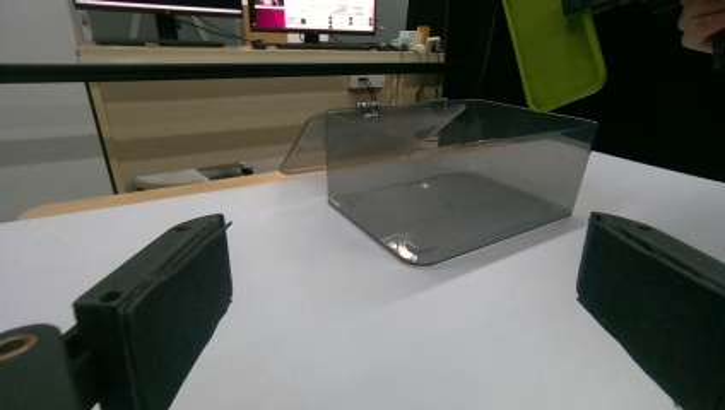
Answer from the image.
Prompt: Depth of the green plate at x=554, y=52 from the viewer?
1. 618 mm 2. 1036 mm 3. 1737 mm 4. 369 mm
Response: 4

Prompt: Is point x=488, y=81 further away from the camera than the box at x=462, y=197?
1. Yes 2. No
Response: 1

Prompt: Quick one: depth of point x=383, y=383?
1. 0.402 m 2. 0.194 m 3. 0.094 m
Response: 2

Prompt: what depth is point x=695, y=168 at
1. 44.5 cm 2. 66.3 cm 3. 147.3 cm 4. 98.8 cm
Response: 4

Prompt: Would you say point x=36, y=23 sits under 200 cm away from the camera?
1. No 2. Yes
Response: 2

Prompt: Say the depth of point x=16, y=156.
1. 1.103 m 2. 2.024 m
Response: 1

